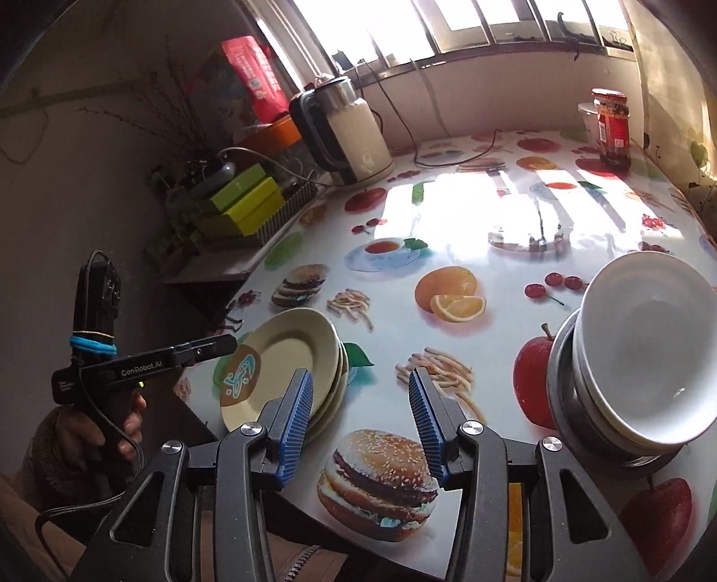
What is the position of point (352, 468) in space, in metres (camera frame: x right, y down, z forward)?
(-0.005, 0.128, 0.188)

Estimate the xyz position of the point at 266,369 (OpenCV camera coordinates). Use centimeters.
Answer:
(-9.6, 6.8, 27.2)

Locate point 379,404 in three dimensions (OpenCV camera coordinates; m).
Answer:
(0.018, 0.083, 0.219)

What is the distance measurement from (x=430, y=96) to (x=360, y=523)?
2.589 ft

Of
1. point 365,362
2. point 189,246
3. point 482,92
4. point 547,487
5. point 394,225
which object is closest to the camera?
point 547,487

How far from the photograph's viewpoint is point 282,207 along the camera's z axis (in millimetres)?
590

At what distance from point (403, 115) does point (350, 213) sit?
374mm

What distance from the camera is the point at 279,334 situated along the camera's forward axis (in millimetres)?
292

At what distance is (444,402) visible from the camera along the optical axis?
0.296ft

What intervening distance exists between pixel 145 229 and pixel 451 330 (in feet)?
3.831

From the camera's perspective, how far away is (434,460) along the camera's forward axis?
0.243 ft

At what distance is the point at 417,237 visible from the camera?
348mm

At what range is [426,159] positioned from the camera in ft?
1.730

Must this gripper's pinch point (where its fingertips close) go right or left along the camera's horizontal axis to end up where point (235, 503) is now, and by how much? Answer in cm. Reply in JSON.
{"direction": "left", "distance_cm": 2.9}

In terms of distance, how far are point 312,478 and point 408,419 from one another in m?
0.095

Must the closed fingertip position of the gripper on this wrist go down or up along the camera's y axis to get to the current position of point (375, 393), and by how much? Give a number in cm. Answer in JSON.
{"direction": "down", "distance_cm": 4.0}

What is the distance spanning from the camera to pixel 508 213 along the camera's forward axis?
0.303m

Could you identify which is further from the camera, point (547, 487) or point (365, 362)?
point (365, 362)

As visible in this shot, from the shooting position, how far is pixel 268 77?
0.544 m

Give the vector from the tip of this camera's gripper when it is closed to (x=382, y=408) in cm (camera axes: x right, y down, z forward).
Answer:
(1.8, 5.0, 8.6)

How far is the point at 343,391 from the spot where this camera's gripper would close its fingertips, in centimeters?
10.9

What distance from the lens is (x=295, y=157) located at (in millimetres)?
672

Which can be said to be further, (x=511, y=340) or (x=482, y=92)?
(x=482, y=92)

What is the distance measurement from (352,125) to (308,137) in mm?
100

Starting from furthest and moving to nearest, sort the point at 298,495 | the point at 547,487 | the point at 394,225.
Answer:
1. the point at 394,225
2. the point at 298,495
3. the point at 547,487

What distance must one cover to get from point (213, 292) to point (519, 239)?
3.450 feet

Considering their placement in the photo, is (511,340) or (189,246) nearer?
(511,340)
